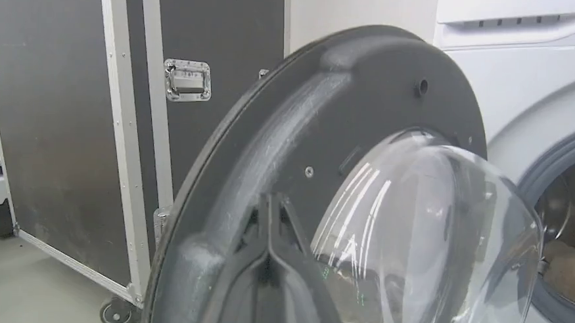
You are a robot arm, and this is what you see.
Measured from the camera, the spot at 317,89 is 21 cm away.
Measured from the camera, the spot at 317,215 is 21 cm away.
Measured from the camera, the spot at 319,83 is 21 cm away.
Measured from the camera, the spot at 92,260 is 85 cm away.
Measured from the camera, the spot at 561,232 is 75 cm away.
Measured from the camera, the spot at 5,289 is 109 cm away.
The distance of the spot at 317,89 from the spot at 561,232 is about 85 cm.
Looking through the camera, the spot at 194,68 is about 83 cm away.
